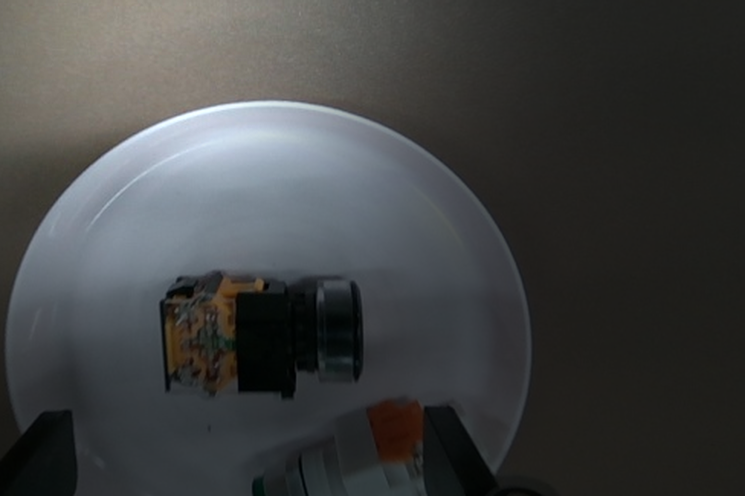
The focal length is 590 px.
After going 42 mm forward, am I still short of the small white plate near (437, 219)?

yes

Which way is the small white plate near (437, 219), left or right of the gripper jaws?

right

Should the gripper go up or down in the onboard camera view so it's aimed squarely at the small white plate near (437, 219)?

up

